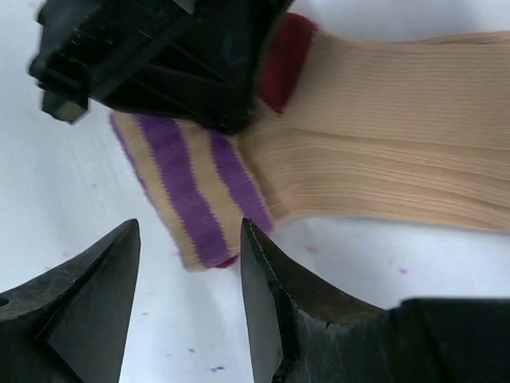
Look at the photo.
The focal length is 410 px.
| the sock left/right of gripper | right |
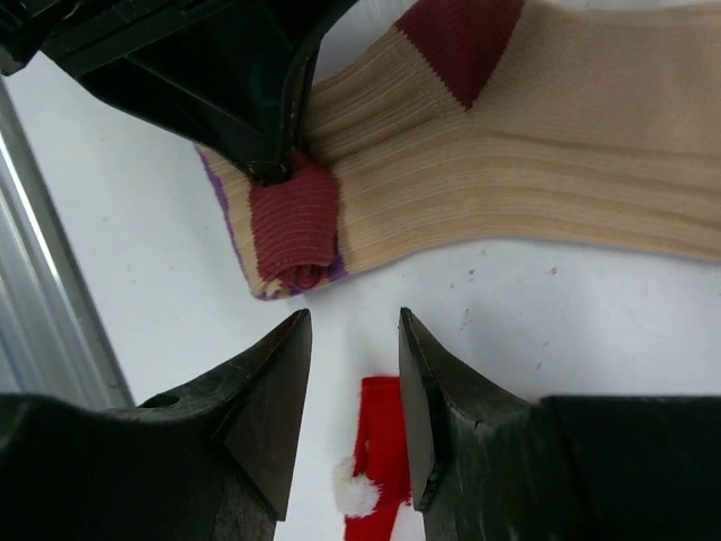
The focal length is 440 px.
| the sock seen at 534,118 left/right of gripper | right |
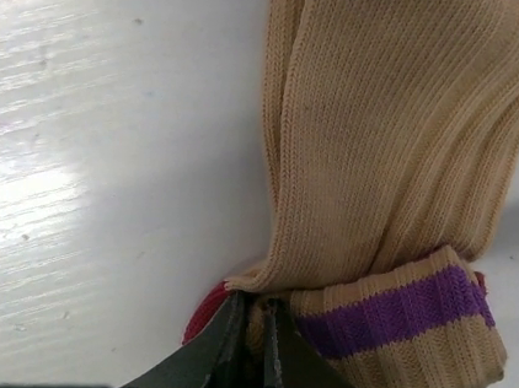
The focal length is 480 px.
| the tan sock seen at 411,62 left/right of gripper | right |
